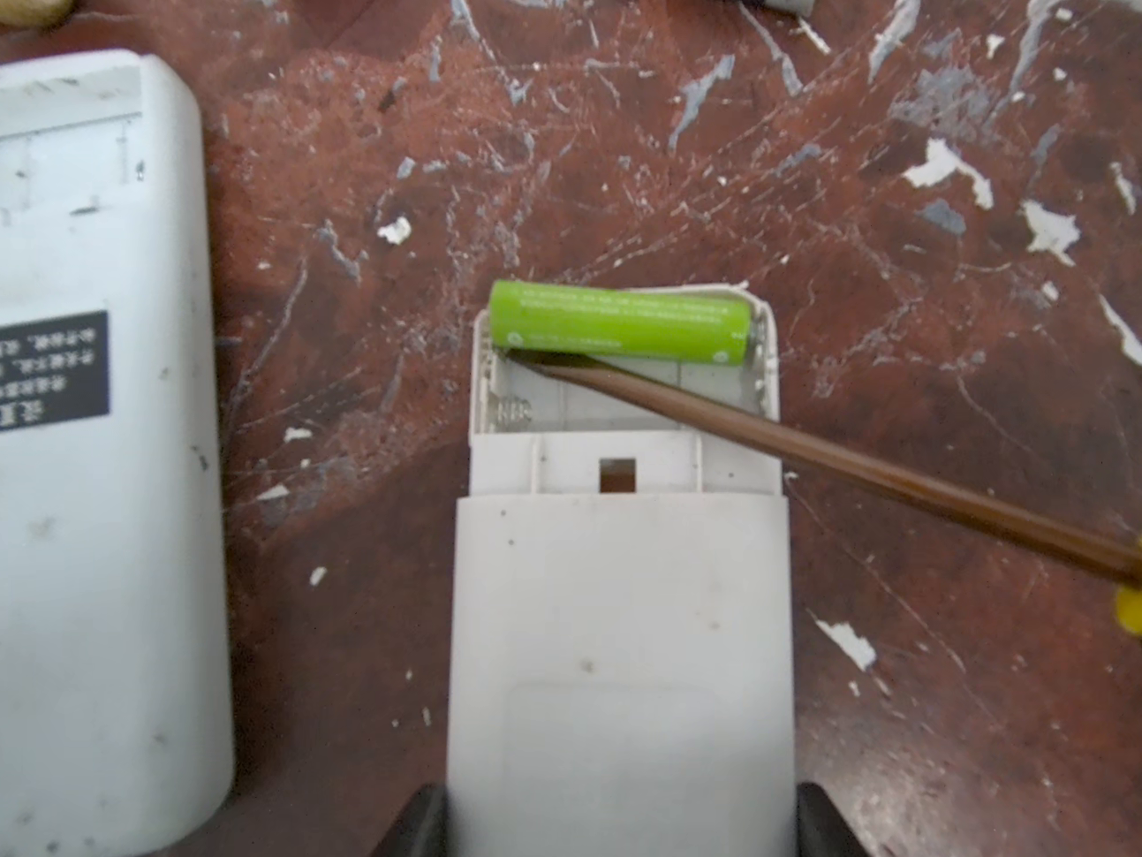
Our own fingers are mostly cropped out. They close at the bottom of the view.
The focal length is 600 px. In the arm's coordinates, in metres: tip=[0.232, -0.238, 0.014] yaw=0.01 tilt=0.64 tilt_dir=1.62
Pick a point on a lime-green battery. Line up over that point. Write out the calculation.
Lime-green battery: pixel (555, 318)
Going straight down, the gripper lands at: (621, 828)
Error right in the picture ≈ -0.010 m
Error up in the picture ≈ 0.076 m
Picture right, in the arm's axes = (cos(yaw), sin(yaw)) = (cos(0.01), sin(0.01)) = (1.000, 0.010)
Picture up, in the arm's axes = (-sin(yaw), cos(yaw)) = (-0.010, 1.000)
Move = error right × picture right + error up × picture up = -0.010 × (1.000, 0.010) + 0.076 × (-0.010, 1.000) = (-0.011, 0.076) m
Goal = tip + move = (0.232, -0.238) + (-0.011, 0.076) = (0.221, -0.162) m
Length of the move = √((-0.011)² + 0.076²) = 0.077 m
Already lined up (within 0.02 m)? 0.077 ≥ 0.02, so no
